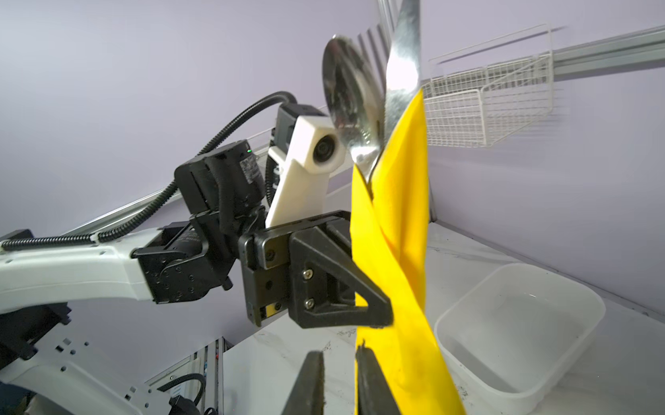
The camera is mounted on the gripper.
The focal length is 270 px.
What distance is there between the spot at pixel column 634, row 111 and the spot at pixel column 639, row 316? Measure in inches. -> 12.1
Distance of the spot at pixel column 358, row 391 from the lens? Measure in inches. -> 3.2
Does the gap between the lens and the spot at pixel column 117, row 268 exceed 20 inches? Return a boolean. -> False
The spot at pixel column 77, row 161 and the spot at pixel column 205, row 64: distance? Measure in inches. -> 12.5
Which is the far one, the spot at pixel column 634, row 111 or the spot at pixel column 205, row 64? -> spot at pixel column 205, row 64
